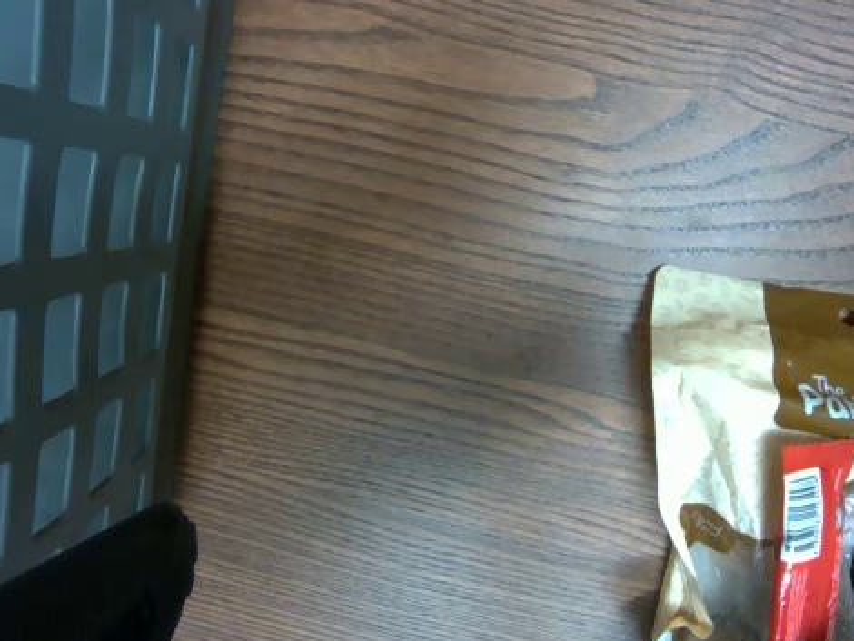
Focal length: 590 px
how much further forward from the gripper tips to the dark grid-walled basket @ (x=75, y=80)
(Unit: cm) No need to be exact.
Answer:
8 cm ahead.
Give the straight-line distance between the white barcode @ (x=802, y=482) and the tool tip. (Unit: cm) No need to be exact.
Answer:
The gap is 15 cm.
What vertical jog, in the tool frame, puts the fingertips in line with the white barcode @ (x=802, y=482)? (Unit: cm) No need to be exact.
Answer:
The up/down move of the end effector in its own frame that lines it up with the white barcode @ (x=802, y=482) is 6 cm down.
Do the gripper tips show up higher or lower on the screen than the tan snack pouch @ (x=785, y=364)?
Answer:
In the photo, the gripper tips appear lower than the tan snack pouch @ (x=785, y=364).
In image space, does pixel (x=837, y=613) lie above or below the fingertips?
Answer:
Pixel (x=837, y=613) appears below the fingertips in the picture.
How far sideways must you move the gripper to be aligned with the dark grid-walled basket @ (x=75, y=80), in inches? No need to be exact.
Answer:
Roughly 4 in to the left for the dark grid-walled basket @ (x=75, y=80).
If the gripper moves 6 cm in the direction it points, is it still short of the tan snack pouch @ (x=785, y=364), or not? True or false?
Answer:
True
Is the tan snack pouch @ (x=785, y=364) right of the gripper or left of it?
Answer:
From what I can see, right.
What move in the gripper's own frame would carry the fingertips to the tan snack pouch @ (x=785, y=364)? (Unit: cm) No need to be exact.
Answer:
Measured from the fingertips in the end effector's frame, the tan snack pouch @ (x=785, y=364) lies 10 cm to the right, 4 cm down and 12 cm forward.
